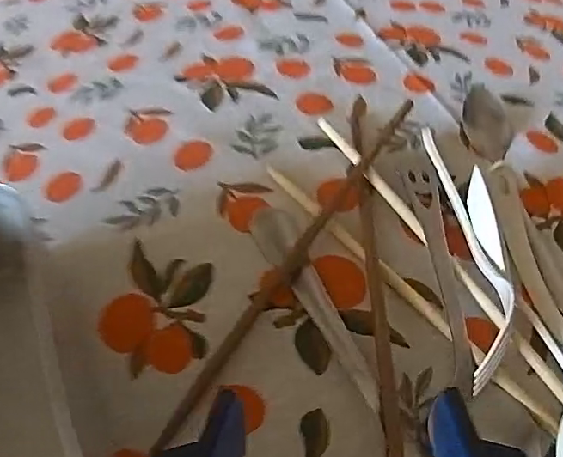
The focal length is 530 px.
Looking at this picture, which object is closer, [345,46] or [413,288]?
[413,288]

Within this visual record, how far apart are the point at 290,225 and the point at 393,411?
97mm

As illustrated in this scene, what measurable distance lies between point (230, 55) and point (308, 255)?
0.546 feet

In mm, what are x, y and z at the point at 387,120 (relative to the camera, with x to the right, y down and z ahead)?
(58, -61, 289)

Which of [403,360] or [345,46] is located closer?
[403,360]

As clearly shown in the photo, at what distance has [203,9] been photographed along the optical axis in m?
0.373

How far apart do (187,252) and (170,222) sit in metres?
0.020

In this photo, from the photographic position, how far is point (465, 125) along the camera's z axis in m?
0.277

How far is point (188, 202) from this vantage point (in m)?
0.251

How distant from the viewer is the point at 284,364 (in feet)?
0.653

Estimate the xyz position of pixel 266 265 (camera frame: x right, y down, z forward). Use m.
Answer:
(-0.007, 0.016, 0.228)

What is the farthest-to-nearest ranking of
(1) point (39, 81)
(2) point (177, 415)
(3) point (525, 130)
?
1. (1) point (39, 81)
2. (3) point (525, 130)
3. (2) point (177, 415)

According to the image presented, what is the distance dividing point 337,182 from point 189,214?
7.3 cm

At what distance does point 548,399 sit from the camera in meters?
0.185

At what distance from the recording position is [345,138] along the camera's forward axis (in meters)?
0.279

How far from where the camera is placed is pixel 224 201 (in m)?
0.252

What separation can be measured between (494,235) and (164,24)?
0.911 ft

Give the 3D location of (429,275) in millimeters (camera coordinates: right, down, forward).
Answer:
(65, 20, 225)

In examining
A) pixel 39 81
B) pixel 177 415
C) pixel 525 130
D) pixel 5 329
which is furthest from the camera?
pixel 39 81

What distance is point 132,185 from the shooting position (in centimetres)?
25.9

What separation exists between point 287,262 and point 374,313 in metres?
0.044

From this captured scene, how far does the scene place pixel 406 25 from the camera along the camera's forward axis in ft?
1.181

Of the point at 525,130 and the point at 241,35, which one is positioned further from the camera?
the point at 241,35
